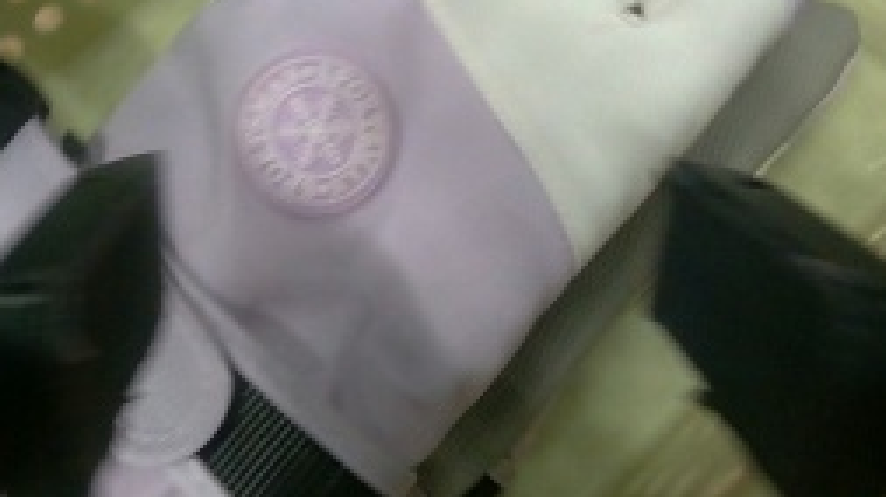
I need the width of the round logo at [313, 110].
Probably around 2.7 centimetres.
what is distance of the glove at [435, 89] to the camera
Depth: 14.2 centimetres.
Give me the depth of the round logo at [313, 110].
Estimated at 13.7 centimetres.
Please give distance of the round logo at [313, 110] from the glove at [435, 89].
Looks like 2.4 centimetres.
